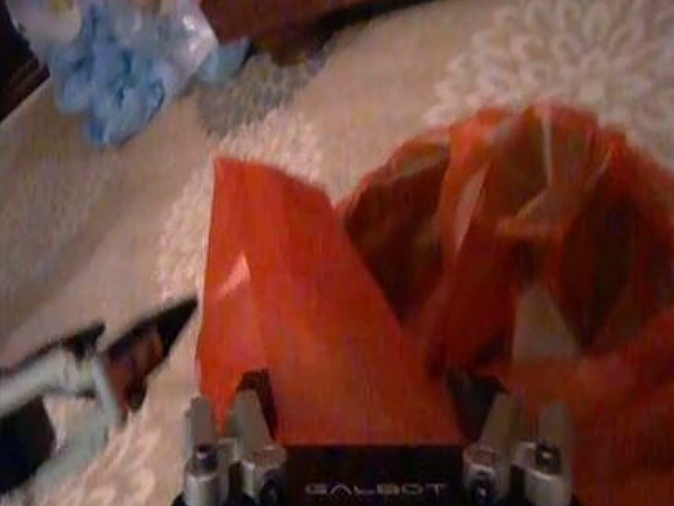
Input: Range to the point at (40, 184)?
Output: Roughly 130.4 cm from the viewpoint.
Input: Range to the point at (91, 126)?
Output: Roughly 119.8 cm from the viewpoint.
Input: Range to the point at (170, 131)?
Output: Roughly 112.1 cm from the viewpoint.
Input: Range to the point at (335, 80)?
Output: Roughly 91.6 cm from the viewpoint.
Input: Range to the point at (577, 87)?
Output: Roughly 65.0 cm from the viewpoint.
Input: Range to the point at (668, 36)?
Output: Roughly 62.0 cm from the viewpoint.
